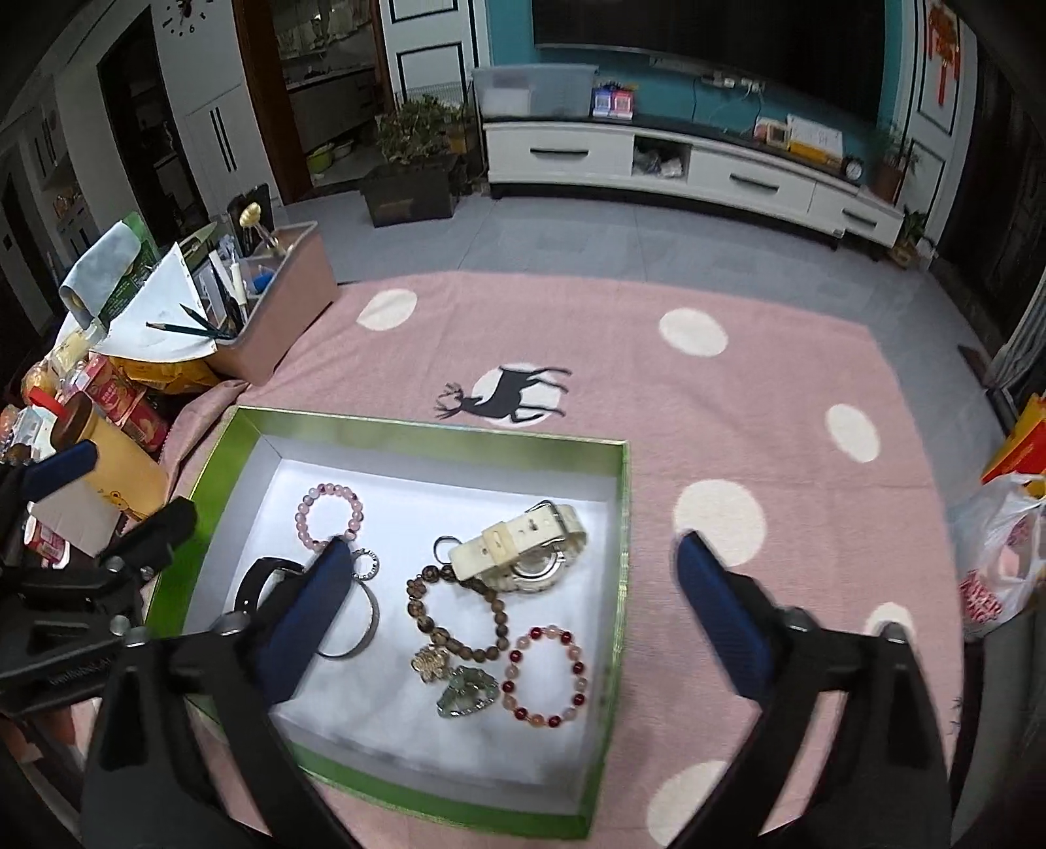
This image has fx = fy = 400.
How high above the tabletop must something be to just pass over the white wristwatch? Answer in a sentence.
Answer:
It reaches 6.0 centimeters.
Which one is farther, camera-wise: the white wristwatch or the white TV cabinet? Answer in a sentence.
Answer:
The white TV cabinet is the more distant one.
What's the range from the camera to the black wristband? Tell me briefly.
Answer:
About 18.6 centimeters.
